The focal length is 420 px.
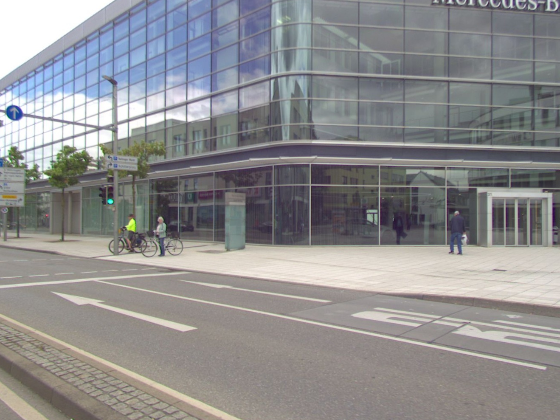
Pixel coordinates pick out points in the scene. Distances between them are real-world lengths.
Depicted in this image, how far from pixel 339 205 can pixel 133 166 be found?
61308 millimetres

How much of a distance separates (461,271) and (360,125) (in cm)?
985

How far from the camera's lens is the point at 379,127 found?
21.4 meters

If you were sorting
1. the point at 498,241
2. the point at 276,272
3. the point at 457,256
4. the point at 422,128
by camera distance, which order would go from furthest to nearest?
1. the point at 498,241
2. the point at 422,128
3. the point at 457,256
4. the point at 276,272

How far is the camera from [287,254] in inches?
729

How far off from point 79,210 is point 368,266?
30307 mm

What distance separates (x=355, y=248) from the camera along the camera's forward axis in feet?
68.9

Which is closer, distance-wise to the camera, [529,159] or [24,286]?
[24,286]

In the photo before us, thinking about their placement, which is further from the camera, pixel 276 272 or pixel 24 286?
pixel 276 272

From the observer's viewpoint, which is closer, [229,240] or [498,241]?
[229,240]

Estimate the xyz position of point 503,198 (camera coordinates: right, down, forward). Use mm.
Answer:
(11496, -599, 21545)

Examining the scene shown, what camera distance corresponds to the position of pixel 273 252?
19.5 m

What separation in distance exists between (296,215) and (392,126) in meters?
6.59

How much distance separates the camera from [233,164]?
844 inches

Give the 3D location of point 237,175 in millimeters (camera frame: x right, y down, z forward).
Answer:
(-2876, -2318, 29110)

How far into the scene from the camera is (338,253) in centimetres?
1859

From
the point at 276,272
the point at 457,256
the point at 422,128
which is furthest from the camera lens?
the point at 422,128

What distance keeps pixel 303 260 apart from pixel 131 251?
896cm

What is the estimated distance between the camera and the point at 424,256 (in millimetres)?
17846

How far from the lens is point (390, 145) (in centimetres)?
2132

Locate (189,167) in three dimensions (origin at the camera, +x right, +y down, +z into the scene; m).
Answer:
(-5.65, -2.56, 26.72)

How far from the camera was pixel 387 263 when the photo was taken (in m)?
15.6

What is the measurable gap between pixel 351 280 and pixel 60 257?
14.4 m
